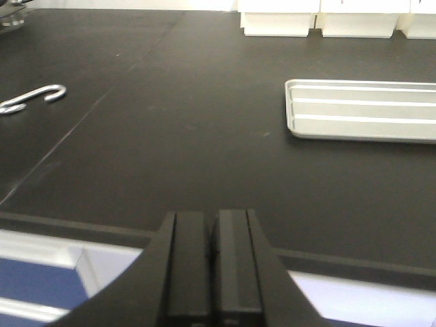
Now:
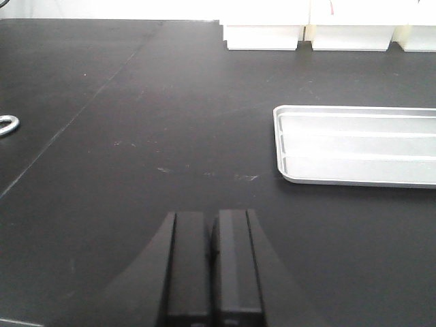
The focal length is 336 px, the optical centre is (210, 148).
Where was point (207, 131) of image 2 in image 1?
[227, 100]
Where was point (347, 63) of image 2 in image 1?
[354, 47]
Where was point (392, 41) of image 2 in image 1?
[396, 30]
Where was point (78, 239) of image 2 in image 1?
[124, 172]
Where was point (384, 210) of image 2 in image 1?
[374, 157]
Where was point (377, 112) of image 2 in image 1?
[377, 86]
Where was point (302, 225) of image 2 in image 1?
[306, 166]
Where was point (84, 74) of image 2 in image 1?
[117, 55]
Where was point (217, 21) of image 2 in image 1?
[235, 11]
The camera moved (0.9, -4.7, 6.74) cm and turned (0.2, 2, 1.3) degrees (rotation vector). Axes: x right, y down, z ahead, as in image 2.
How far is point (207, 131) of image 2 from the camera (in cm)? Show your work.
In image 1: (227, 100)
Lens distortion: small
Without the rotation = (227, 100) rotated by (-0.2, -2, -1.3) degrees = (214, 101)
Parallax in y = 101 - 131 = -30 px
Pixels from centre = 101 - 148 = -47 px
Depth = (focal length * move down - pixels from centre * move ahead) / parallax = (336 * (-4.7) - (-47) * 6.74) / (-30) = (-1579.2 - (-316.78)) / (-30) = -1262.42 / (-30) = 42.1 cm
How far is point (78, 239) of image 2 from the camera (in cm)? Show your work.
In image 1: (124, 172)
Lens distortion: small
Without the rotation = (124, 172) rotated by (-0.2, -2, -1.3) degrees = (112, 176)
Parallax in y = 176 - 239 = -63 px
Pixels from centre = 176 - 148 = 28 px
Depth = (focal length * move down - pixels from centre * move ahead) / parallax = (336 * (-4.7) - 28 * 6.74) / (-63) = (-1579.2 - 188.72) / (-63) = -1767.92 / (-63) = 28.1 cm
